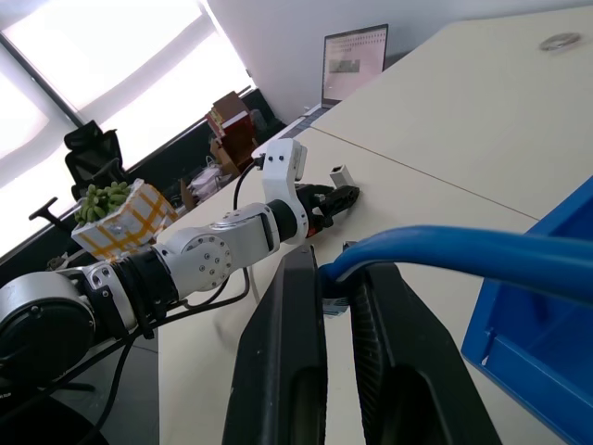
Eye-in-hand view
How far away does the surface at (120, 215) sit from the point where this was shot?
It's about 1397 millimeters away.
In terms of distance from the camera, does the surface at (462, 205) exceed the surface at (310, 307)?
Yes.
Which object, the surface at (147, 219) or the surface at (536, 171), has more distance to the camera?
It's the surface at (147, 219).
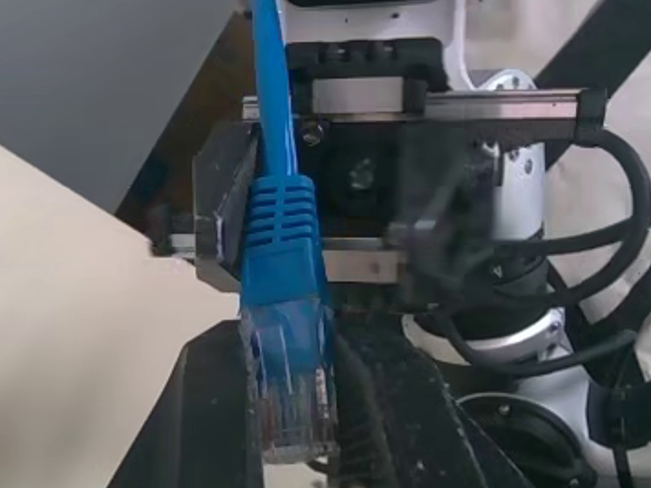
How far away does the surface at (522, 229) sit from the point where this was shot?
It's about 281 millimeters away.
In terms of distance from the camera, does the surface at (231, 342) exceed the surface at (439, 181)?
No.
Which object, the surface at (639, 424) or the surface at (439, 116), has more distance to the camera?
It's the surface at (639, 424).
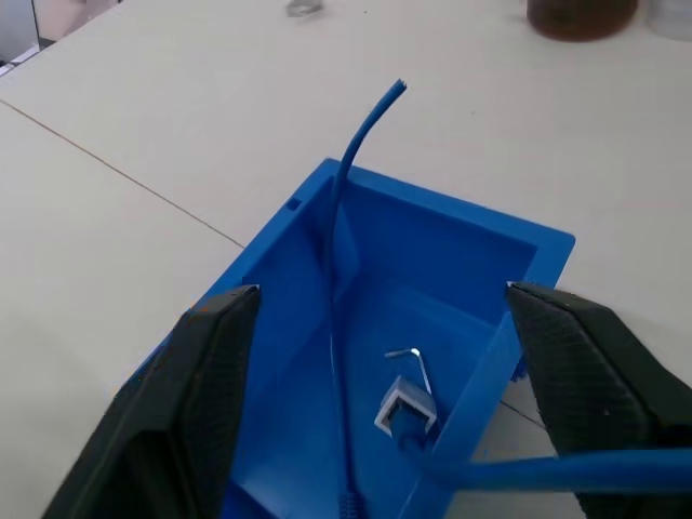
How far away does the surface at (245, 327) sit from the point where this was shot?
It's about 90 millimeters away.
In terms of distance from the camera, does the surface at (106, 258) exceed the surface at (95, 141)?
No.
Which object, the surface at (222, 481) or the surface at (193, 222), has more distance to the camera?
It's the surface at (193, 222).
